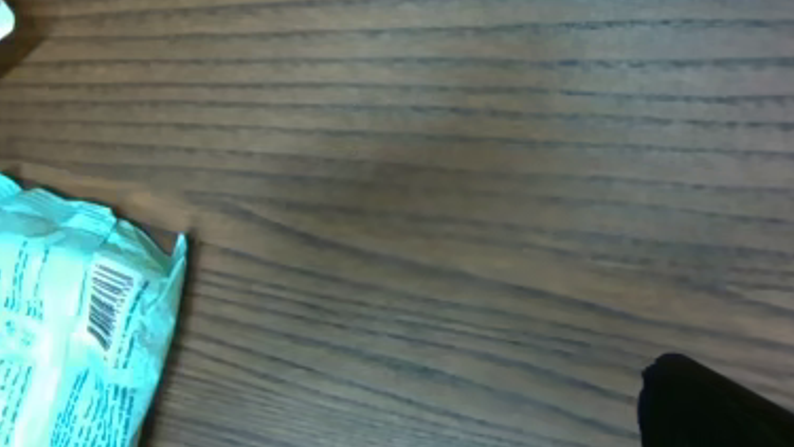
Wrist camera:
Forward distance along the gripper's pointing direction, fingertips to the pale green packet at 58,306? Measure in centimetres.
10 cm
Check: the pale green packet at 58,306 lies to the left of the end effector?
yep
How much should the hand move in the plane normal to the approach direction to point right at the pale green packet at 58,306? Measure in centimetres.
left 8 cm, down 6 cm
